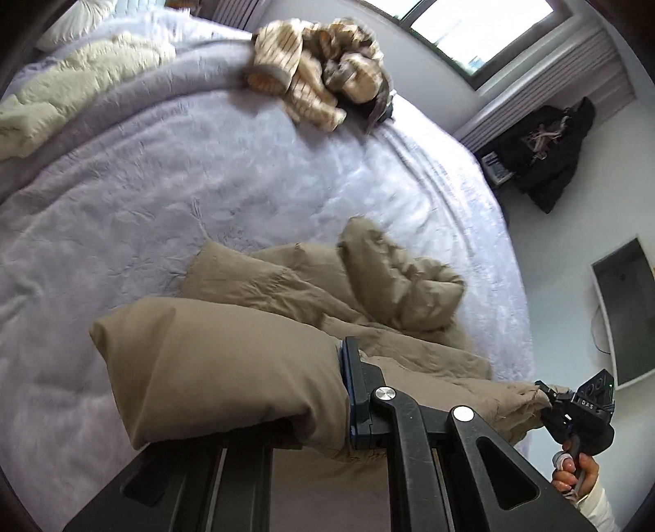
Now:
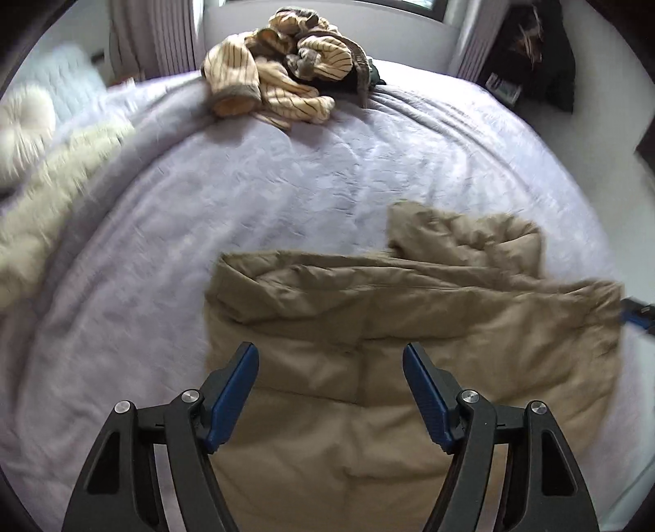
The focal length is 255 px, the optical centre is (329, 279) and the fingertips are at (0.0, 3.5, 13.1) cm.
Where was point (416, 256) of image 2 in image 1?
[356, 259]
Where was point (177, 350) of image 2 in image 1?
[139, 260]
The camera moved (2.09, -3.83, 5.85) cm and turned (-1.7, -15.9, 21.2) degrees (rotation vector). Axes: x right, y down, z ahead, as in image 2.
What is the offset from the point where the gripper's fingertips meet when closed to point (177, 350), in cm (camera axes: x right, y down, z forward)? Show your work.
In image 1: (139, 260)
Lens distortion: too large to triangulate
Depth by eye ~ 24.1 cm
Right of the camera ~ -17.1 cm
Down from the camera ~ 7.9 cm
Offset = (right, down, depth) - fingertips = (-17.1, 7.9, 24.1) - (0.0, 3.5, 13.1) = (-17.1, 4.4, 11.0) cm
If I closed now, would that point be between the fingertips? no
